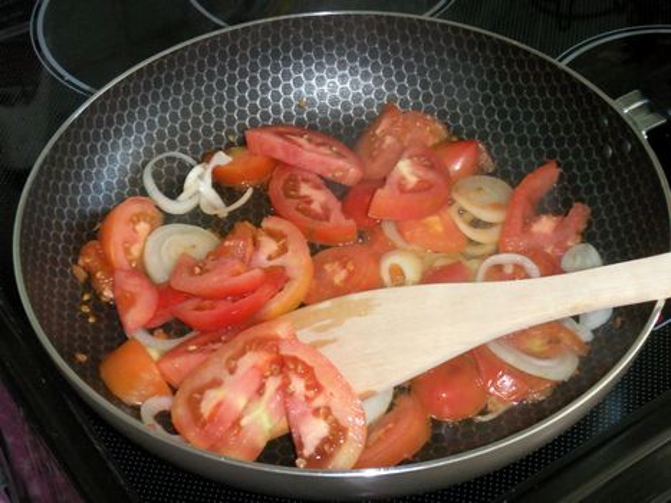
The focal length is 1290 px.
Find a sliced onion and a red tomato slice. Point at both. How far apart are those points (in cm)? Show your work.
Sliced onion: pixel (536, 364), depth ~ 52.9 cm
Red tomato slice: pixel (321, 410), depth ~ 49.8 cm
Offset across the image ~ 8.9 cm
Depth offset = 52.9 - 49.8 = 3.1 cm
Distance = sqrt(offset across the image**2 + depth offset**2) = sqrt(8.9**2 + 3.1**2) = 9.4 cm
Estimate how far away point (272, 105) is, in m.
0.640
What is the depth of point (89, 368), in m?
0.540
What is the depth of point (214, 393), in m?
0.502
